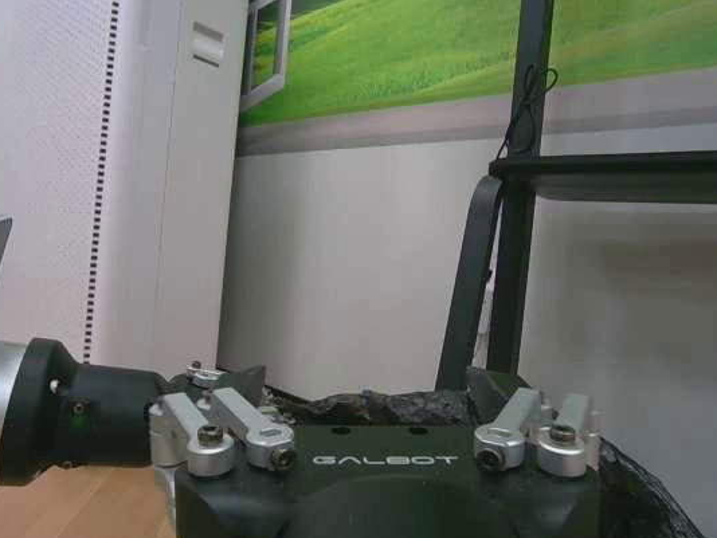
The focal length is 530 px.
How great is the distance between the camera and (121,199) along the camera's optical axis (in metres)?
0.942

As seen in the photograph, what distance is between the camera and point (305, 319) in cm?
133.2

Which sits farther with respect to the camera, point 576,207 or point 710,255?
point 576,207

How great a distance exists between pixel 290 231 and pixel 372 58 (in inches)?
18.68

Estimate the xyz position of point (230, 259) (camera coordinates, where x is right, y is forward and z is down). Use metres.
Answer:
(-0.378, 1.538, -0.028)

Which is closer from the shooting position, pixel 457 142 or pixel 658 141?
pixel 658 141

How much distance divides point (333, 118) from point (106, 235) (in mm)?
614

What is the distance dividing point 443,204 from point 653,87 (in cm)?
41.4

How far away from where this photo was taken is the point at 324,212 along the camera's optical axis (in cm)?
130.2

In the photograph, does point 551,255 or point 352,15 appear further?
point 352,15

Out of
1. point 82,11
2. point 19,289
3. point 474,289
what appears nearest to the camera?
point 474,289

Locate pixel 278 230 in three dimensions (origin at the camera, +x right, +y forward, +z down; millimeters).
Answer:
(-215, 1408, -105)

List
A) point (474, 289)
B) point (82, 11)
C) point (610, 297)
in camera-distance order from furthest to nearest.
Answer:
point (82, 11) → point (610, 297) → point (474, 289)

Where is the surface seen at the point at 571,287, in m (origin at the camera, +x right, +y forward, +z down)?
(0.369, 0.923, 0.032)

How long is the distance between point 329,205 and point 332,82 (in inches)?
12.12

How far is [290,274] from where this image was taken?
1373mm

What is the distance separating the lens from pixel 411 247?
3.719 feet

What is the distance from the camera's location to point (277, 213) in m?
1.410

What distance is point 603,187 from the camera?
0.705 metres

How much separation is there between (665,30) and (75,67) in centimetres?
107.2

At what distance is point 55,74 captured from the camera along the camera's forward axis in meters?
1.084

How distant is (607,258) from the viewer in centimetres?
88.5

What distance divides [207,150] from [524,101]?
2.053 feet
